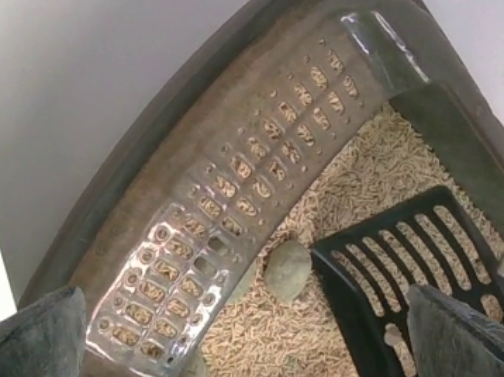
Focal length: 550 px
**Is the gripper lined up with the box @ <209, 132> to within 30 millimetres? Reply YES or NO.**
YES.

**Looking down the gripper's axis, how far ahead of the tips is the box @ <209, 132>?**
Approx. 8.0 centimetres.

